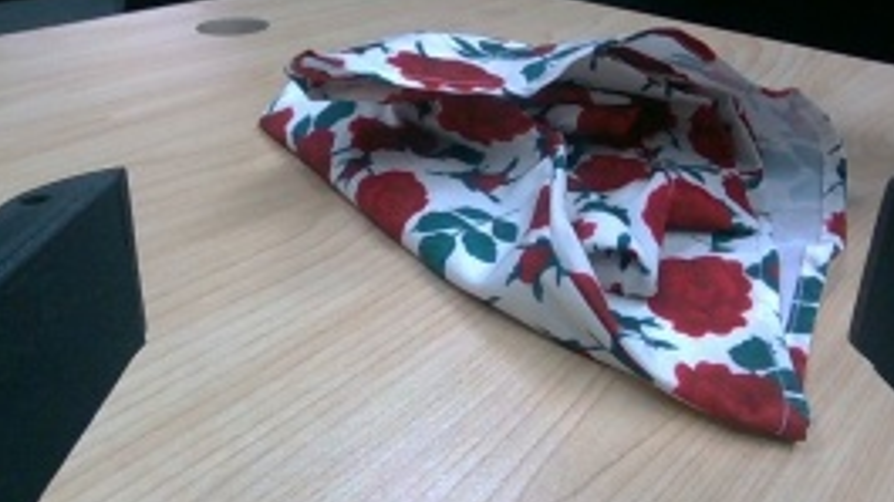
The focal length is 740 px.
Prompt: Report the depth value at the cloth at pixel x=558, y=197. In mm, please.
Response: I'd say 214 mm.

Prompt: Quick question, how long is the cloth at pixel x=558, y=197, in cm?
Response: It measures roughly 17.1 cm.

